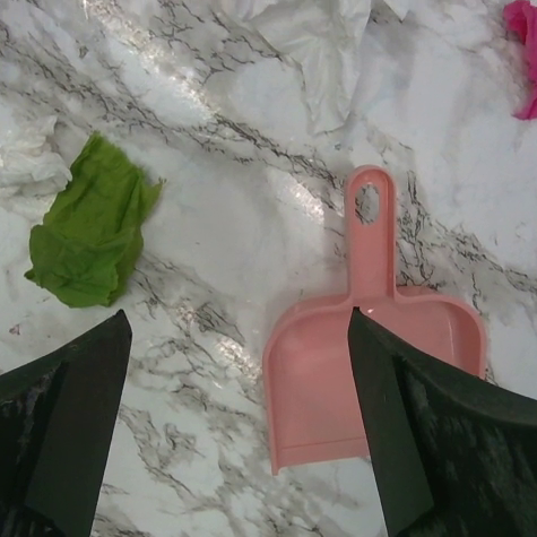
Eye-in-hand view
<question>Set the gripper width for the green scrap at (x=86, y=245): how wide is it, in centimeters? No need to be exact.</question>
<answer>6</answer>
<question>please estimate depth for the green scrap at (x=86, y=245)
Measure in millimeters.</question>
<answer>238</answer>
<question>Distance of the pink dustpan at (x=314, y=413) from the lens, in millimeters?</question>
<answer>307</answer>
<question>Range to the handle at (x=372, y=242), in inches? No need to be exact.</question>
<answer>10</answer>
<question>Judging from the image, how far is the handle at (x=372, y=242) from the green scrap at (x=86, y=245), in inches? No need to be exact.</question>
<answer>6</answer>
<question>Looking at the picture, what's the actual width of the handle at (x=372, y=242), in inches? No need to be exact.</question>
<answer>1</answer>
